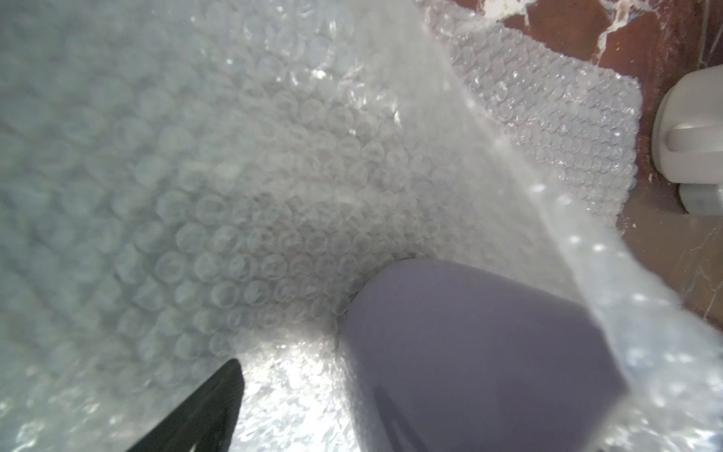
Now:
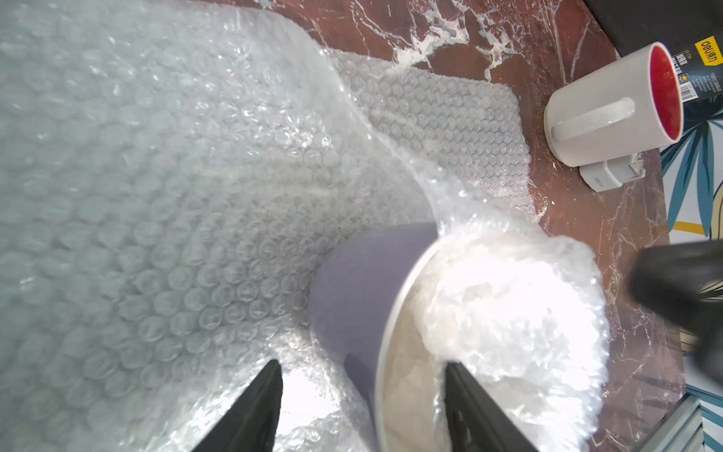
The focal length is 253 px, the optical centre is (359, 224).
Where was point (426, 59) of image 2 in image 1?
[524, 10]
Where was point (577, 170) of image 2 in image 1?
[677, 186]
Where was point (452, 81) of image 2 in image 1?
[550, 49]
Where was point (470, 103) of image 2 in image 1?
[568, 79]
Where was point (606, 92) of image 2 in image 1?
out of view
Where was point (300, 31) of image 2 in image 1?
out of view
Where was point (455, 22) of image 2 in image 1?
out of view
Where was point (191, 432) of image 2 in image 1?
out of view
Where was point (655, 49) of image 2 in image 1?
out of view
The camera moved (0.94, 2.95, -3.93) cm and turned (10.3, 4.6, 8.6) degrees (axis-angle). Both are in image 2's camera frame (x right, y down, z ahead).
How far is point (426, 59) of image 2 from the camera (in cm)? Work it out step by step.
In image 1: (524, 10)
Lens distortion: small, but non-square pixels can throw off triangulation
Estimated depth ≈ 20.3 cm
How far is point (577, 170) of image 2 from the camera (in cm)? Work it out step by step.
In image 1: (677, 186)
Lens distortion: small
With the camera's turn undone = (677, 186) rotated by (-10.3, -4.6, -8.6) degrees = (618, 192)
Parallax in x = 618 − 577 = 41 px
Pixels from centre = 618 − 359 = 259 px
Depth = (focal length × move right − pixels from centre × move ahead) / parallax = (253 × 0.94 − 259 × (-3.93)) / 41 = (237.82 − (-1017.87)) / 41 = 1255.69 / 41 = 30.6 cm
